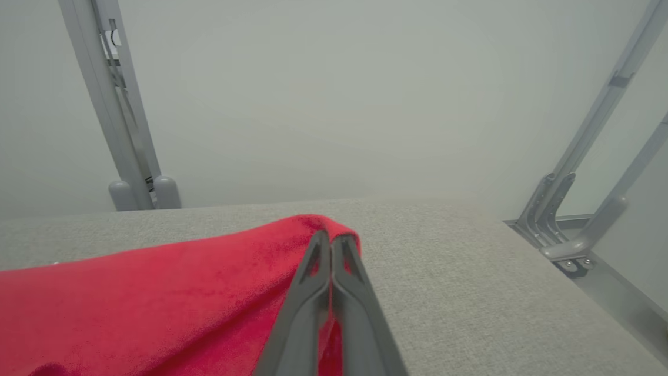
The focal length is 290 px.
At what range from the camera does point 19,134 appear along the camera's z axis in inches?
17.72

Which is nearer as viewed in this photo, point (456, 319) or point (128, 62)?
point (456, 319)

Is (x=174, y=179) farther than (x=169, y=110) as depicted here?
Yes

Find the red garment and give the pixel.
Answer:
(155, 296)

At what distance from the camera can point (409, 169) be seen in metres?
0.671

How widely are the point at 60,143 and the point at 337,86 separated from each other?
48.6cm

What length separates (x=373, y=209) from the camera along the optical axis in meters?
0.319

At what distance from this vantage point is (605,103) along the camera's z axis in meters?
0.681

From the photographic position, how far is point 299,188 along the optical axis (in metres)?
0.635

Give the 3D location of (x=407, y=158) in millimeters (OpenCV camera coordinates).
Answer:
(162, -64, 654)

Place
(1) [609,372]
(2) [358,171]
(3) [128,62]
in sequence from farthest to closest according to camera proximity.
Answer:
(2) [358,171], (3) [128,62], (1) [609,372]

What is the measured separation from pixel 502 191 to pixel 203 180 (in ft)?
2.399

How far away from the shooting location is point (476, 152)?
685 mm

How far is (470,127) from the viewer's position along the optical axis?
646 millimetres

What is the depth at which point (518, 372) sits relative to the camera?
0.167m

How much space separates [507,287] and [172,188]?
0.574 metres

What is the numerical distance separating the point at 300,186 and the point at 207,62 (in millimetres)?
285

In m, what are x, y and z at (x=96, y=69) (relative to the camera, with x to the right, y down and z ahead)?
(-0.363, -0.182, 0.440)
